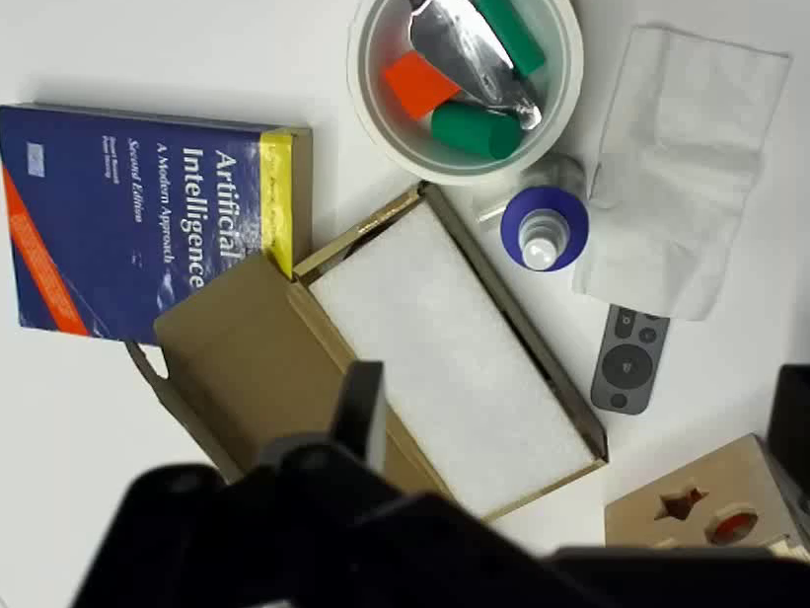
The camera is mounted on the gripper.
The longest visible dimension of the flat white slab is 236 mm.
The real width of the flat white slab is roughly 115 mm.
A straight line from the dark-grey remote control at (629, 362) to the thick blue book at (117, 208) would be 420 mm long.
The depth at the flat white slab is 555 mm.
